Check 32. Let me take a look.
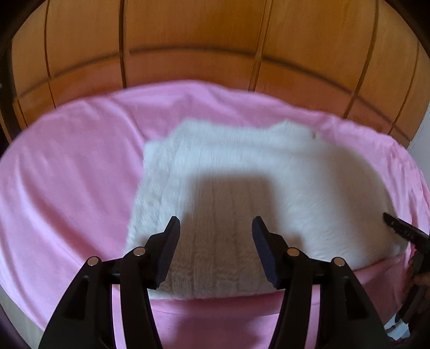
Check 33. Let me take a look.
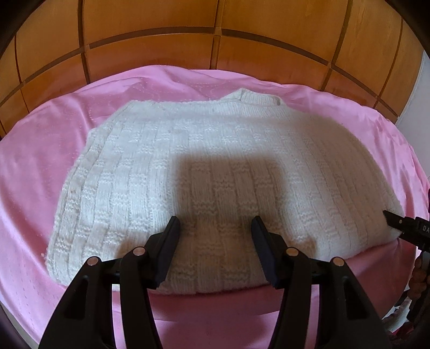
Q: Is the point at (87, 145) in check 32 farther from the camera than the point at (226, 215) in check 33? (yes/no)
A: yes
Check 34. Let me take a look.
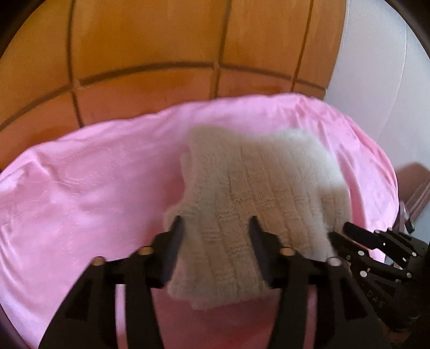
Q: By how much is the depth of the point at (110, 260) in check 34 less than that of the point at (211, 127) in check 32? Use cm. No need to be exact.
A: 9 centimeters
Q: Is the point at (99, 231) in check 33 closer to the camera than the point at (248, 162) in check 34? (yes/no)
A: yes
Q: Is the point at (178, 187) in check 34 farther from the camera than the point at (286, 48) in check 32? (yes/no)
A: no
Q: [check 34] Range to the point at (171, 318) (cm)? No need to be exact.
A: 12 centimeters
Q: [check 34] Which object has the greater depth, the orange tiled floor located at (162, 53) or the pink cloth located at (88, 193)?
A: the orange tiled floor
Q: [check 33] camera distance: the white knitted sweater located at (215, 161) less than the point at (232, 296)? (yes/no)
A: no
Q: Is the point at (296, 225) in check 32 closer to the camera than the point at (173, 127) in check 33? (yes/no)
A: yes
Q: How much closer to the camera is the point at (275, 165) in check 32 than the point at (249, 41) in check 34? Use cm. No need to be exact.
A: 15 centimeters
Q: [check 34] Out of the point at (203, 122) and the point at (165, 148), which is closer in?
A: the point at (165, 148)
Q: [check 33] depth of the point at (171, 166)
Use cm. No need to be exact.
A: 14 centimeters
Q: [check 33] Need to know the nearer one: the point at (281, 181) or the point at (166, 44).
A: the point at (281, 181)
